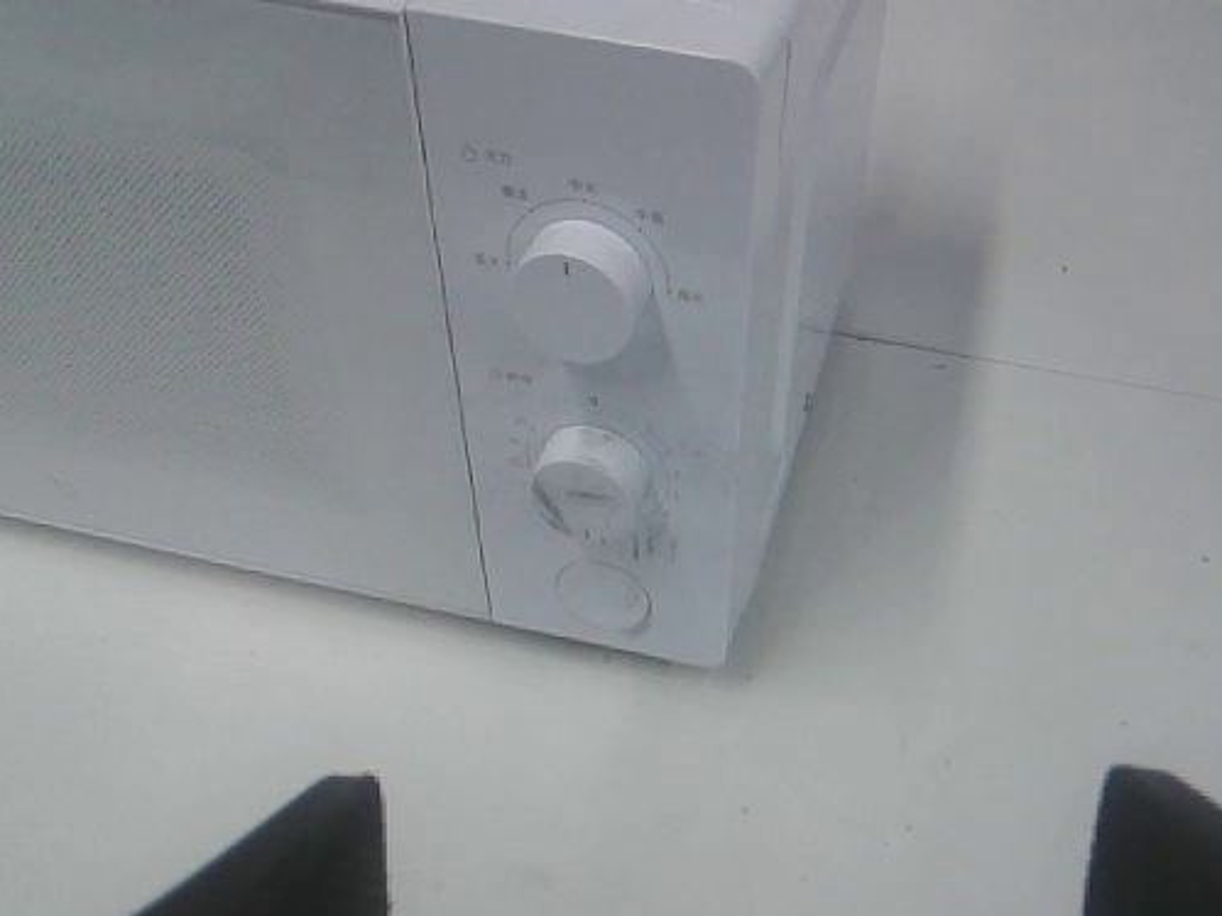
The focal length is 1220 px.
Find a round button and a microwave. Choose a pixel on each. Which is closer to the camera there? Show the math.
Round button: pixel (579, 282), depth ≈ 33.3 cm
Microwave: pixel (432, 304), depth ≈ 37.0 cm
Comparison: 33.3 < 37.0
Answer: round button
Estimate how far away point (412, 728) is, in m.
0.458
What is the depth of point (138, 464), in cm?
45.7
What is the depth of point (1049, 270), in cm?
69.0
